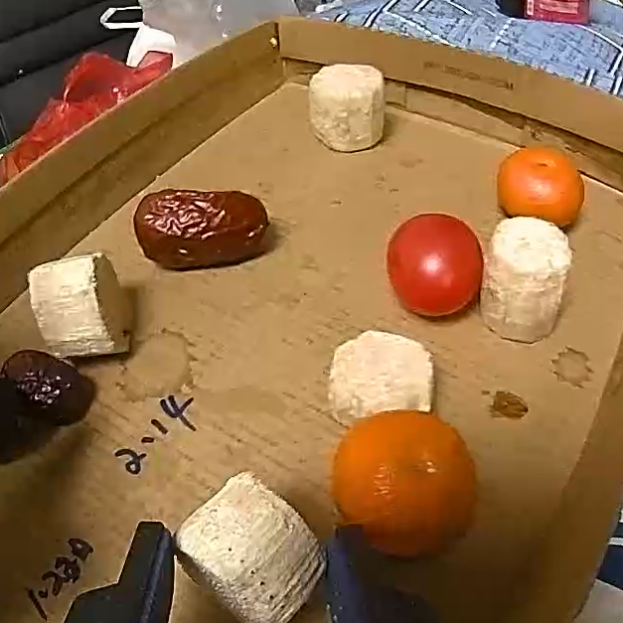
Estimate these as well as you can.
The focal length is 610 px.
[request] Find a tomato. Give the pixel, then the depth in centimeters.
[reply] x=432, y=263, 17cm
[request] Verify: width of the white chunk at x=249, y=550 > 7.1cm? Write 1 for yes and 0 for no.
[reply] 0
